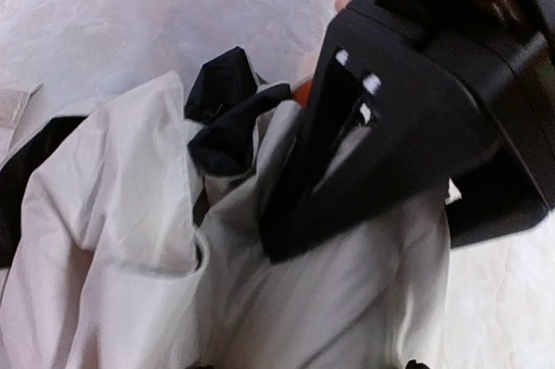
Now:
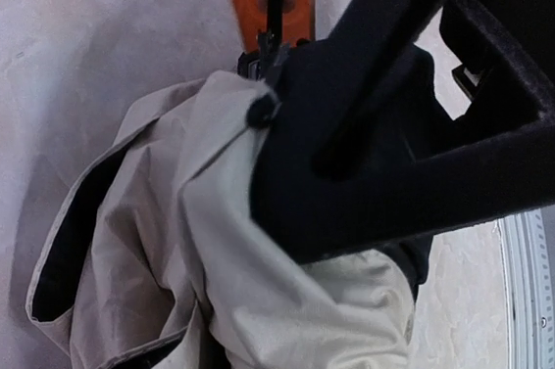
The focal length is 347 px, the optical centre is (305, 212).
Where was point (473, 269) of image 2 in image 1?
[536, 297]
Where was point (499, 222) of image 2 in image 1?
out of view
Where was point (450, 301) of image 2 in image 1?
[510, 326]
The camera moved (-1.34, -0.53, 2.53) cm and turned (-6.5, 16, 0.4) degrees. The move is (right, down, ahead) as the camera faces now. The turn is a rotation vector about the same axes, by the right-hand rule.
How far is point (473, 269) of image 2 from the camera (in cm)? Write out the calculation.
In image 1: (536, 297)
Lens distortion: too large to triangulate
Depth by eye ≈ 20.3 cm
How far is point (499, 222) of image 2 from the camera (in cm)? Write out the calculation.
In image 1: out of view, so can't triangulate
Depth by eye ≈ 24.7 cm
